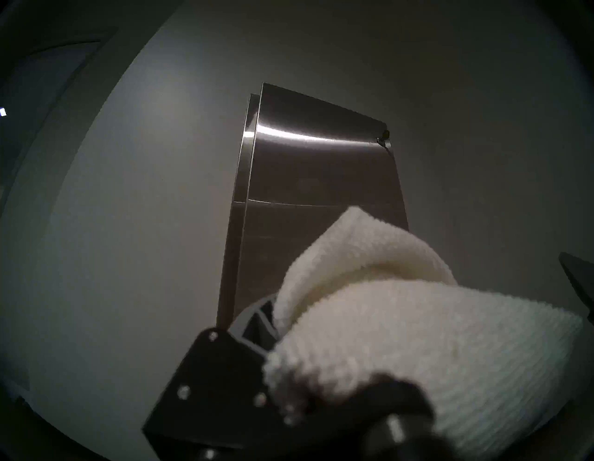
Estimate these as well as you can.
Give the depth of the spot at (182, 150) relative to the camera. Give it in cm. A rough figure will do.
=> approximately 38 centimetres
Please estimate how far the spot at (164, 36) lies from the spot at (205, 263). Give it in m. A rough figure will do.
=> approximately 0.61 metres
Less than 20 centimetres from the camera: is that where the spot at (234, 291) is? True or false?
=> false
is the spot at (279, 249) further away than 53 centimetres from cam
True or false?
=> false
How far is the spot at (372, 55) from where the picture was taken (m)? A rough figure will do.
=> approximately 0.78 metres
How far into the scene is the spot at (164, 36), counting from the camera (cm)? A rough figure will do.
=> approximately 47 centimetres
